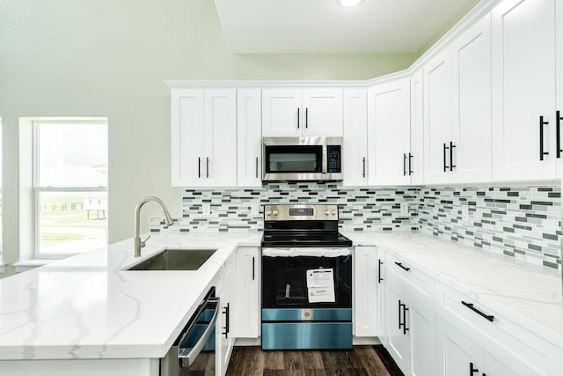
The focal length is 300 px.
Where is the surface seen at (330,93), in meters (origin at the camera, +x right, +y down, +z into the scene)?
(0.42, -0.81, 2.61)

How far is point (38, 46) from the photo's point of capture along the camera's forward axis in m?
2.89

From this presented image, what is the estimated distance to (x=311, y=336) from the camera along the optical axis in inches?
91.0

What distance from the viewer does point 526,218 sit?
1667 millimetres

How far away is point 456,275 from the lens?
55.2 inches

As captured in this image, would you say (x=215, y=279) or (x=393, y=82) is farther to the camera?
(x=393, y=82)

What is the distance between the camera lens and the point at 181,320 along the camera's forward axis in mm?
920

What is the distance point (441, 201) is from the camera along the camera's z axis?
2533 millimetres

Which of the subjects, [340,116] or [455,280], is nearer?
[455,280]

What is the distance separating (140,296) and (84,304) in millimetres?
175

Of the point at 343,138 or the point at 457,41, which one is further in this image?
the point at 343,138

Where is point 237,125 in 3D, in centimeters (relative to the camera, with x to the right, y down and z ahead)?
(-38, -54, 260)

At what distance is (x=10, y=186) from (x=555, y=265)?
4.16 m

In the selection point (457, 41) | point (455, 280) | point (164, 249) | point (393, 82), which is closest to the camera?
point (455, 280)

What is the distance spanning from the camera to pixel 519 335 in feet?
3.18

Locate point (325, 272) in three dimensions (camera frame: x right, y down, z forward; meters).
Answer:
(0.33, 0.65, 2.31)

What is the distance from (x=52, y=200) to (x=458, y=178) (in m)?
3.53

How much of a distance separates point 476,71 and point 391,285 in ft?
4.67

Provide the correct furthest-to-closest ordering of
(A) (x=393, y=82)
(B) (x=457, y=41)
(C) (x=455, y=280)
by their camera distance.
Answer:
(A) (x=393, y=82) → (B) (x=457, y=41) → (C) (x=455, y=280)

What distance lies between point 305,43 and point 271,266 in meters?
1.96

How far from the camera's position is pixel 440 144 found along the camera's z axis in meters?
1.99

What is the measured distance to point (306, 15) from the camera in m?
2.26

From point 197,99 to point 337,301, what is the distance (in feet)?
6.61
